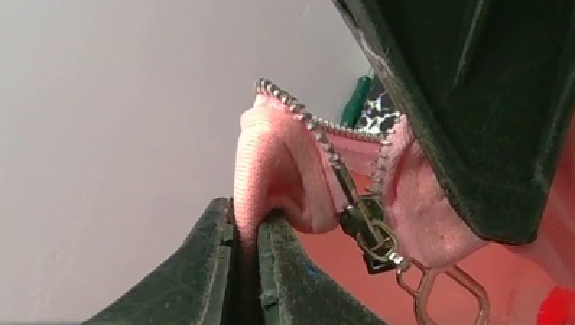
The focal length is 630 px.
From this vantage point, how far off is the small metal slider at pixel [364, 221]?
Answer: The small metal slider at pixel [364, 221] lies at roughly 14.5 centimetres from the camera.
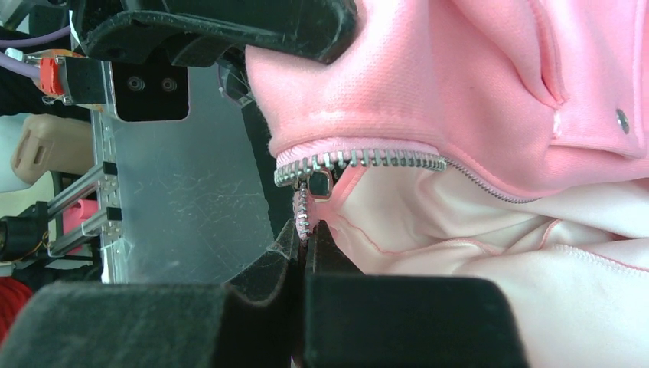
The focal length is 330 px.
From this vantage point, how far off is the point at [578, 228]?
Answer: The point at [578, 228] lies at roughly 30.8 centimetres from the camera.
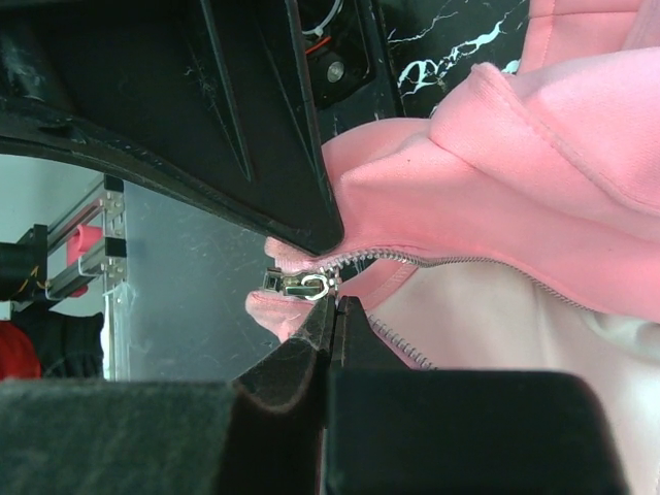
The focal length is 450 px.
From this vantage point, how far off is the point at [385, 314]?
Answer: The point at [385, 314] lies at roughly 25.1 centimetres from the camera.
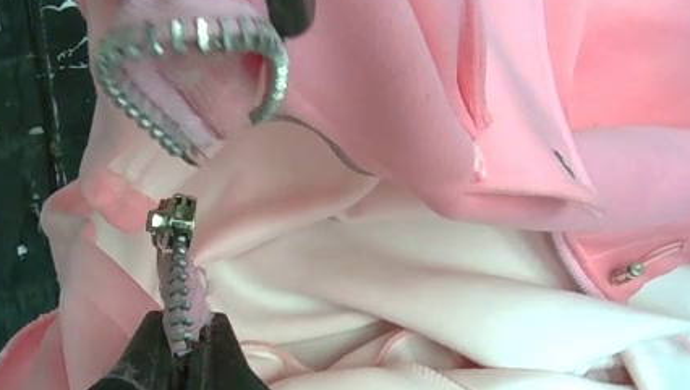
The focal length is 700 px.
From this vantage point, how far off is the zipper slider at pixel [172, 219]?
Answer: The zipper slider at pixel [172, 219] lies at roughly 12.3 centimetres from the camera.
